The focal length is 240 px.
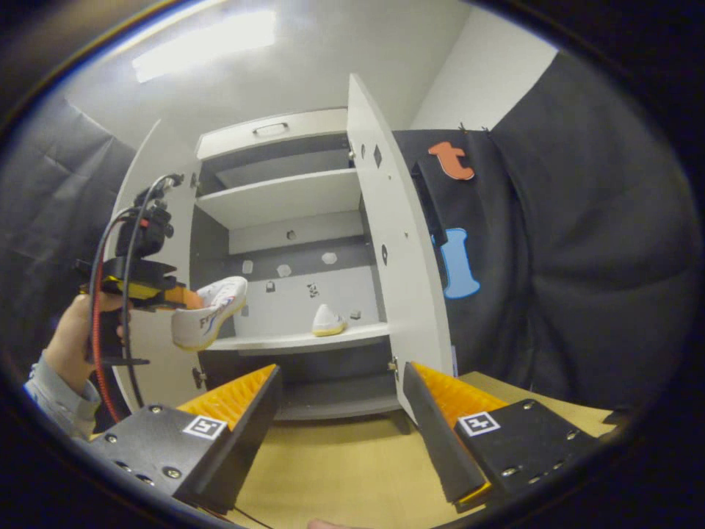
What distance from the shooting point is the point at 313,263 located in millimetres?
797

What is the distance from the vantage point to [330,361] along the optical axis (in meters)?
0.688

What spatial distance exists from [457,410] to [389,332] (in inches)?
15.69

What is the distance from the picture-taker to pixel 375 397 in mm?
470

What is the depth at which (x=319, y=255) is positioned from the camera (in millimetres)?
804

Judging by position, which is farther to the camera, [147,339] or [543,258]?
[543,258]

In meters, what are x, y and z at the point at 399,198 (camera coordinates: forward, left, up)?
(0.305, -0.064, 0.103)

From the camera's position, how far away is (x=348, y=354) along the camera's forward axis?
0.696 meters

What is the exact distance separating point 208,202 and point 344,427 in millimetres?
828

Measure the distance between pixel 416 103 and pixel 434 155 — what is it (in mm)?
1267

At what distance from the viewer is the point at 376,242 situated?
496 millimetres

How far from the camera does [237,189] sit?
0.576 m

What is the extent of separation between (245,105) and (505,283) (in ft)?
7.083

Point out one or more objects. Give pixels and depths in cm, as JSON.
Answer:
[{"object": "shoe cabinet", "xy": [281, 198], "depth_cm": 67.3}]

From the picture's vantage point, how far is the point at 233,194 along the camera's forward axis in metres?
0.584

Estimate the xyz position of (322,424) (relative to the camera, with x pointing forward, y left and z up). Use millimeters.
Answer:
(515, 79, -511)

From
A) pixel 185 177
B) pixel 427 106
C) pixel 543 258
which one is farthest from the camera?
pixel 427 106

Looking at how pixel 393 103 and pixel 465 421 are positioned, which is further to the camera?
pixel 393 103
